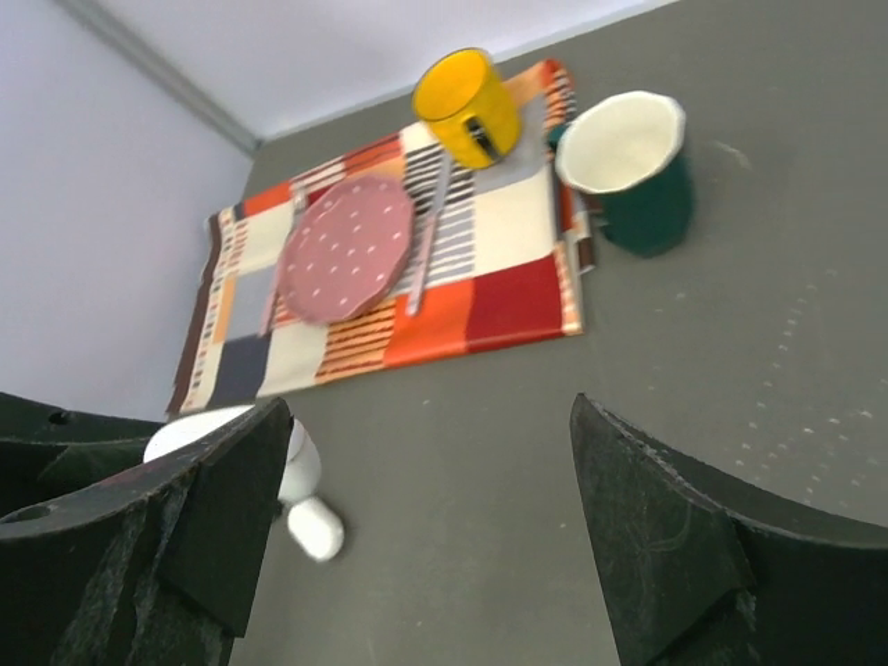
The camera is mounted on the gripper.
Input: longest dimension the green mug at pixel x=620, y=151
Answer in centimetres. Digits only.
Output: 11.5
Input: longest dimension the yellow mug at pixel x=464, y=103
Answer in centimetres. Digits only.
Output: 11.5
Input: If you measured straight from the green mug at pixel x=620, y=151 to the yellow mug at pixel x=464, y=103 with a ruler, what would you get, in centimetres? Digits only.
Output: 21.2
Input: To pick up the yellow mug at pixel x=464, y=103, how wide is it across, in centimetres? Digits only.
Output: 8.0
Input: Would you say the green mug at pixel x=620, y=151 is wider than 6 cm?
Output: yep
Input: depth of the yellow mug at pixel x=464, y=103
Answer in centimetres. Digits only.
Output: 55.3
